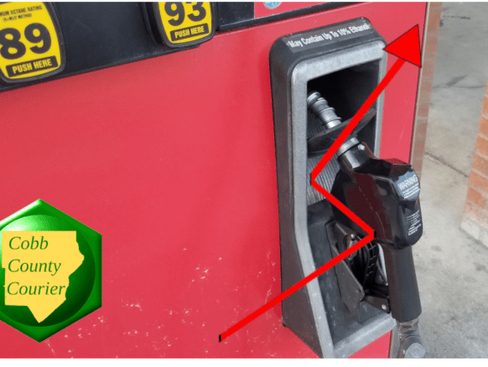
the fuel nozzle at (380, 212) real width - 0.11 m
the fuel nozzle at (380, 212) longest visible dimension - 0.42 m
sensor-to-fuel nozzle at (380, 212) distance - 1.26 m
